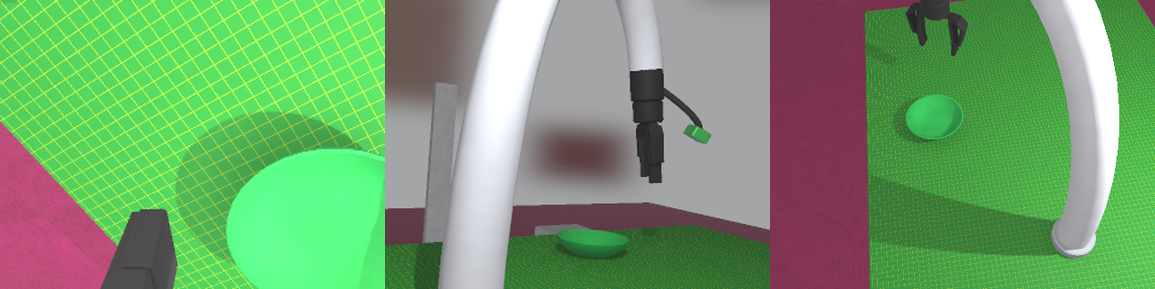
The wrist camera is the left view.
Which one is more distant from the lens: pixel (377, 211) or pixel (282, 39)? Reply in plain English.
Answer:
Comparing pixel (377, 211) with pixel (282, 39), the object at greater depth is pixel (377, 211).
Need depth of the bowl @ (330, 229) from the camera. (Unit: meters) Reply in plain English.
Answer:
In camera coordinates, the bowl @ (330, 229) has a depth of 0.302 metres.
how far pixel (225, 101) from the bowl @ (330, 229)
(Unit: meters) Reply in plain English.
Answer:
The distance separating pixel (225, 101) and the bowl @ (330, 229) is roughly 0.131 metres.
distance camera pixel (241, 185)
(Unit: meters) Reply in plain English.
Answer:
The distance from the camera to pixel (241, 185) is 0.303 metres.
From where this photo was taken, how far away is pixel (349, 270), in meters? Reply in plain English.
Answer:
Along the camera's viewing axis, pixel (349, 270) is 0.307 metres out.
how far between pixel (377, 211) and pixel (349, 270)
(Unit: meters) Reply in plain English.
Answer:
The distance separating pixel (377, 211) and pixel (349, 270) is roughly 0.055 metres.
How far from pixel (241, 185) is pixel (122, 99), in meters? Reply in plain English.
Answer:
The vector from pixel (122, 99) to pixel (241, 185) has a length of 0.106 metres.
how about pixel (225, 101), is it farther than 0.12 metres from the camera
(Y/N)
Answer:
Y.
